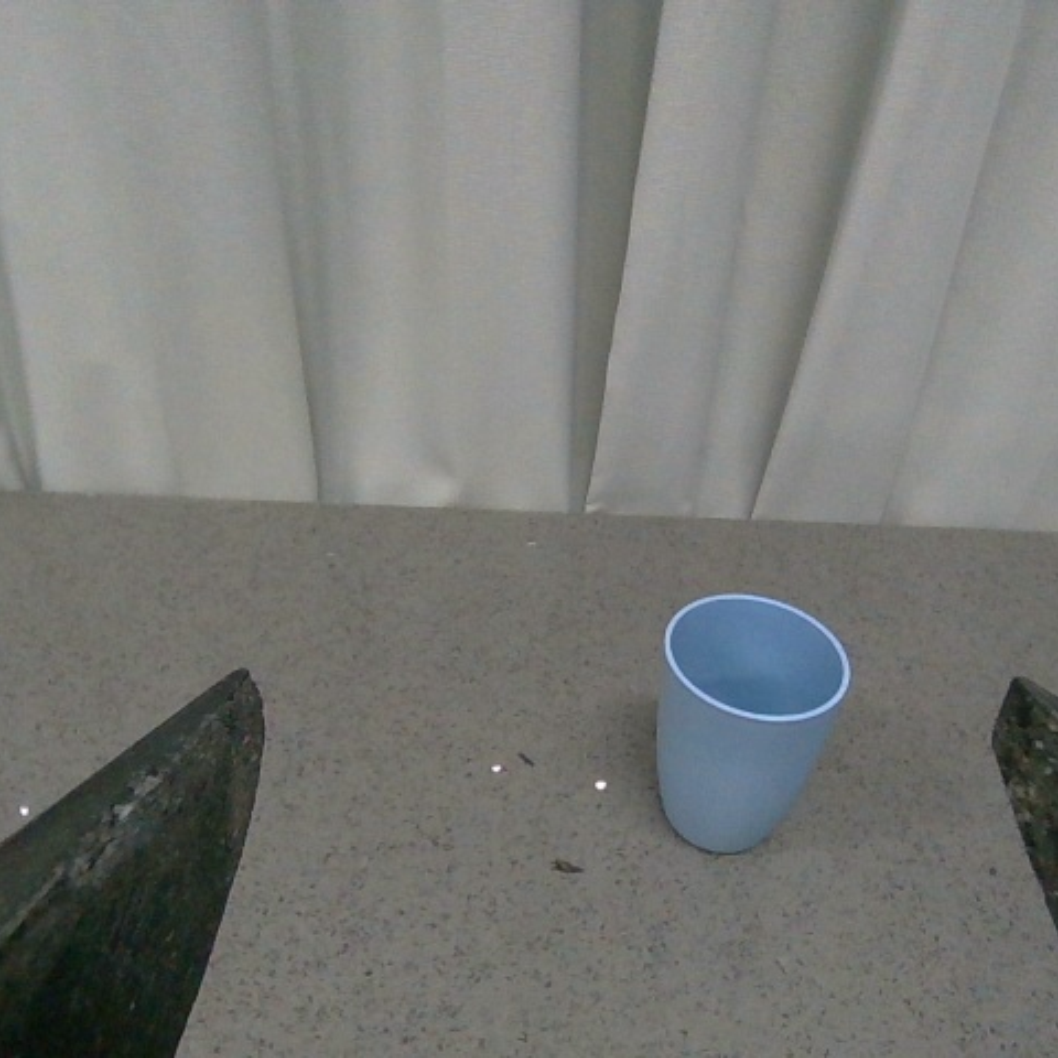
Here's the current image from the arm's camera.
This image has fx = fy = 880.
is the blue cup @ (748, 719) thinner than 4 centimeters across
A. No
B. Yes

A

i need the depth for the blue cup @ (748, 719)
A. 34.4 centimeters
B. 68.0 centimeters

A

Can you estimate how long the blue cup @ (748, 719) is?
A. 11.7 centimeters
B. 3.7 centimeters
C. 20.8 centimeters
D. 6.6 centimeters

A

